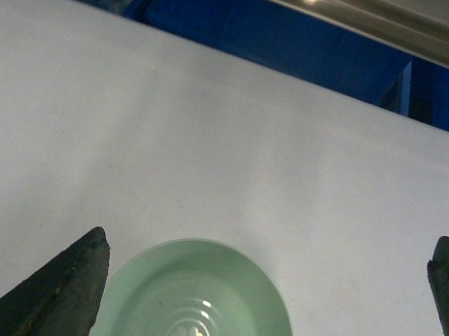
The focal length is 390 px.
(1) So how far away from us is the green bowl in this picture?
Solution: around 25.9 centimetres
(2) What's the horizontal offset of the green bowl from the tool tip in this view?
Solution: left: 4.1 centimetres
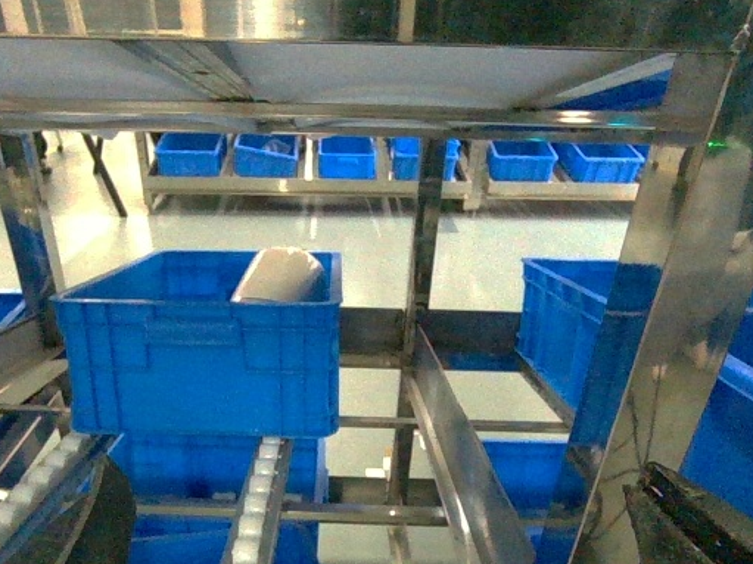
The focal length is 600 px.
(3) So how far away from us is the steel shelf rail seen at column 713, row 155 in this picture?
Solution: around 20.6 centimetres
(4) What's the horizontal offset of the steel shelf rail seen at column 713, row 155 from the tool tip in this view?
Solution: right: 12.6 centimetres
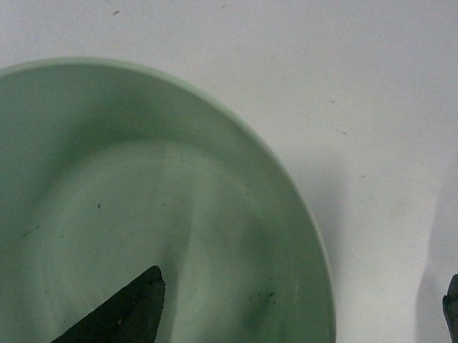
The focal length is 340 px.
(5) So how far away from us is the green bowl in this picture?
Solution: around 11.9 centimetres
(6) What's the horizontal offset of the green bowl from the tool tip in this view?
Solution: left: 6.1 centimetres
